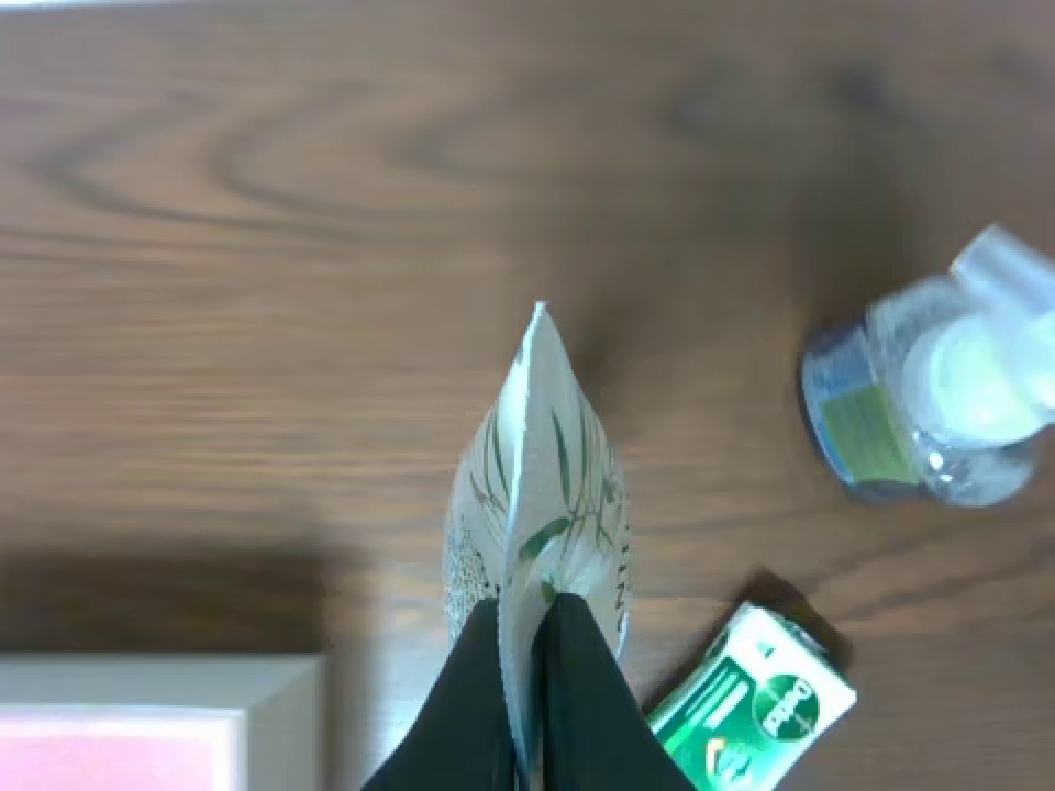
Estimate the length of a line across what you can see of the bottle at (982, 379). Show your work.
Actual size ≈ 7.3 cm
Edges: (919, 281), (1036, 462)
Size in the image = sqrt((1036 - 919)^2 + (462 - 281)^2) = 216 px
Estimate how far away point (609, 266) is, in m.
0.361
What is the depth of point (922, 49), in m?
0.366
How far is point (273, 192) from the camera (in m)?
0.379
